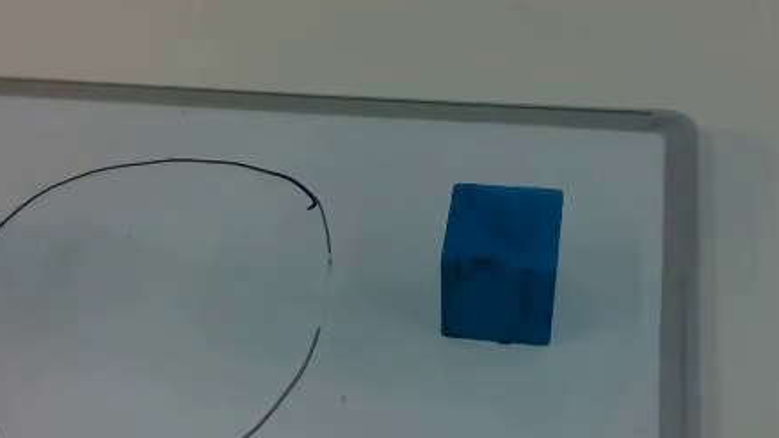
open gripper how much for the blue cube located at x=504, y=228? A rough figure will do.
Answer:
It's about 5 centimetres across.
